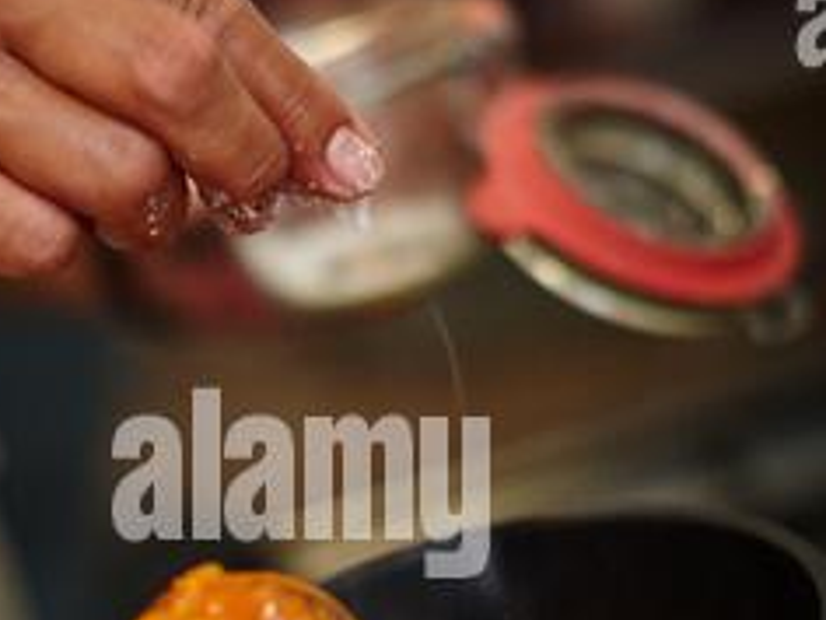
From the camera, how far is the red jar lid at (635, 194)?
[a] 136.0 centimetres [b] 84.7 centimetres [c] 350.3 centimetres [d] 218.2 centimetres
b
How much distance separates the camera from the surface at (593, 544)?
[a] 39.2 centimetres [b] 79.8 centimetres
b
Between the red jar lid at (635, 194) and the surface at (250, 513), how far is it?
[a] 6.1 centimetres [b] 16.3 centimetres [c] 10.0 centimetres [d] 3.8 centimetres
b
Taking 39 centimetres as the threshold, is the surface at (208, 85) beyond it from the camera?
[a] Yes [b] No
a
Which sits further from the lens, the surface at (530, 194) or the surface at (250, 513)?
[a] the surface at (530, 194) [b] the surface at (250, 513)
b
